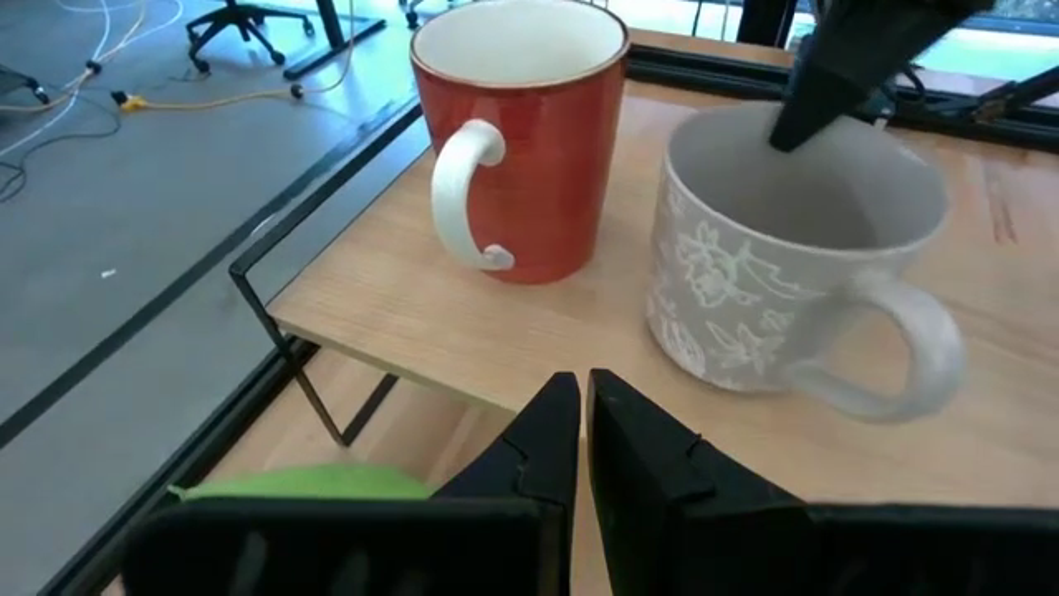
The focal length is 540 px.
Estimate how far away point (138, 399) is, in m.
1.531
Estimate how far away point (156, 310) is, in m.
1.743
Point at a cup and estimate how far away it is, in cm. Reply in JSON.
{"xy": [733, 288], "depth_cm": 19.9}
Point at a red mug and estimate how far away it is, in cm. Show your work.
Location: (517, 58)
Edges: (432, 141), (613, 141)
Apparent span = 613 − 432 = 181 px
True span ≈ 8.2 cm
Distance = focal length × true span ÷ apparent span = 540 × 8.2 ÷ 181 = 24.5 cm
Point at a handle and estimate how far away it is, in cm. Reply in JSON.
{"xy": [475, 148], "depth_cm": 20.4}
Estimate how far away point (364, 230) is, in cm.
33.3
